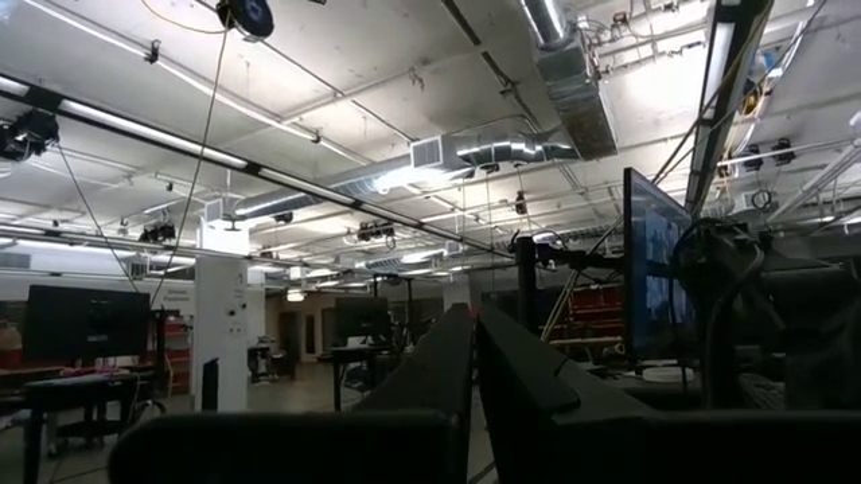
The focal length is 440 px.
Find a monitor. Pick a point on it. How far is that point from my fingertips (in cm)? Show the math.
Where the fingertips would meet: at (474, 322), depth ~ 11.0 cm
Monitor: at (85, 323), depth ~ 202.3 cm
Ahead = object depth - fingertip depth = 202.3 - 11.0 = 191.3 cm
Right of the fingertips ~ -165.0 cm
Down from the fingertips ~ 34.5 cm
Distance = sqrt(ahead**2 + right**2 + down**2) = sqrt(191.3**2 + (-165.0)**2 + 34.5**2) = 255.0 cm
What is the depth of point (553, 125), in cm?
365.1
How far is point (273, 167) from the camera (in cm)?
393.9
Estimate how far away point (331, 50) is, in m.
2.660
